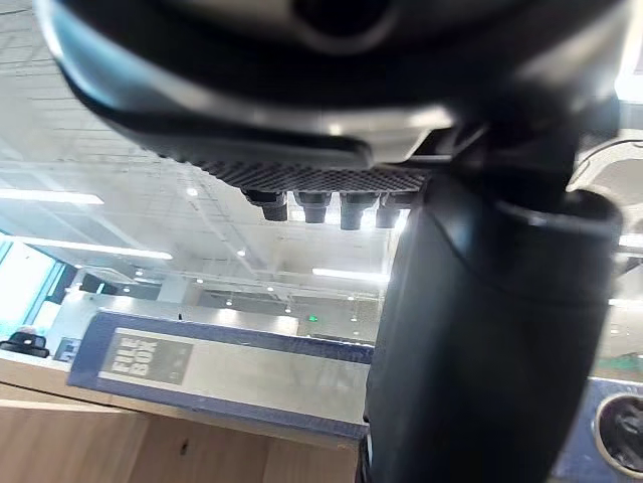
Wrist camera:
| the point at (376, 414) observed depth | 6.5 cm. |
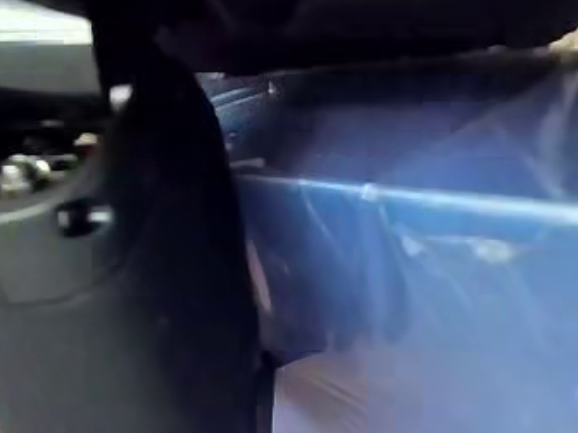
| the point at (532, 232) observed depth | 5.9 cm. |
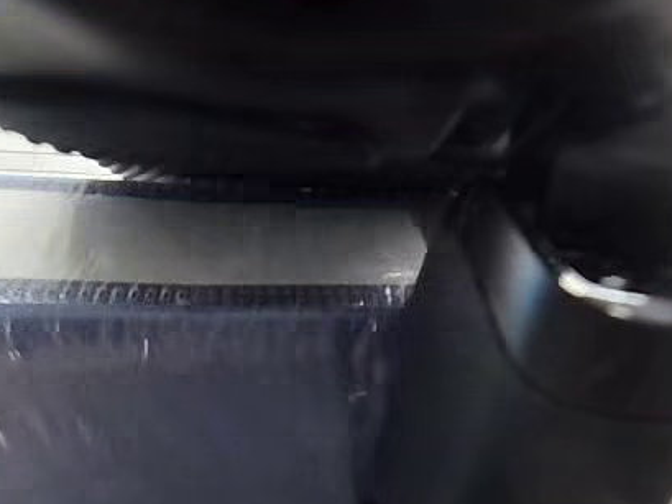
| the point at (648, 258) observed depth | 5.0 cm. |
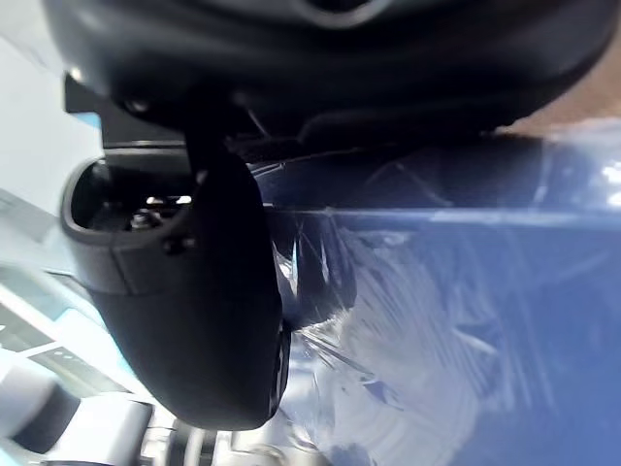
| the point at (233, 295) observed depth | 6.8 cm. |
